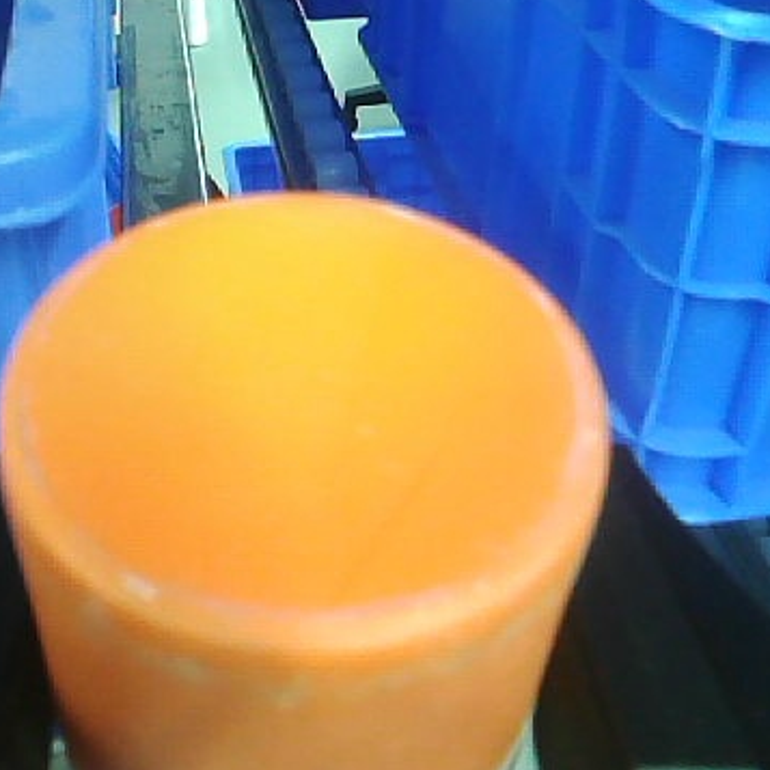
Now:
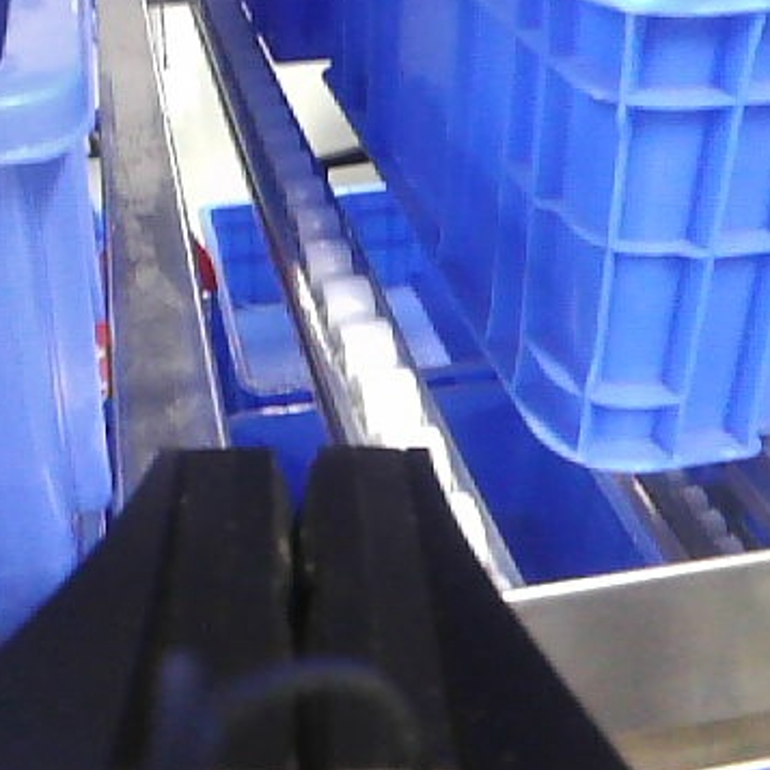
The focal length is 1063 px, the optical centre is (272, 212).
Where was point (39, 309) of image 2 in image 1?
hidden
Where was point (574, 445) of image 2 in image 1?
hidden
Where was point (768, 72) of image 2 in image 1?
out of view
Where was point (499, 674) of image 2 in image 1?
on the gripper
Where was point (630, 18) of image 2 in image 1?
[726, 43]
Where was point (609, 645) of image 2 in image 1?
hidden
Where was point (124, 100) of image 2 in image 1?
[146, 62]
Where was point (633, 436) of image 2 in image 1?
[687, 484]
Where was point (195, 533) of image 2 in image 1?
on the gripper
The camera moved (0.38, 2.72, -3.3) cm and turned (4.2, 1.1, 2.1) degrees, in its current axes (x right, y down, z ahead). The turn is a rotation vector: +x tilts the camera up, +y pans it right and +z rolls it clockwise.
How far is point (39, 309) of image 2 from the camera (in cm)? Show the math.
Same point in image 1: hidden, so can't triangulate
Estimated depth: about 24.9 cm
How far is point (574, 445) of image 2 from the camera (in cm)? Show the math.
Same point in image 1: hidden, so can't triangulate
Estimated depth: about 35.6 cm
